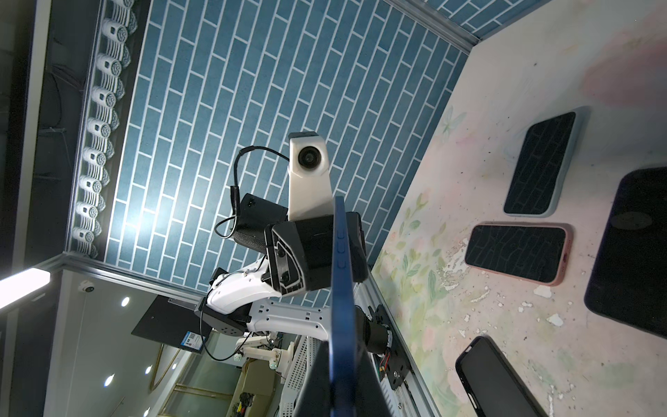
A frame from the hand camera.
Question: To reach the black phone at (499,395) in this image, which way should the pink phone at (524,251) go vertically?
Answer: down

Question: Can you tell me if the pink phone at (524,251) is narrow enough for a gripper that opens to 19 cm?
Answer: Yep.

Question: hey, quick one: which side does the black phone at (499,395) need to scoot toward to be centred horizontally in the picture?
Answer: left

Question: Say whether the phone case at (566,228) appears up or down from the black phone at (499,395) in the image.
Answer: up

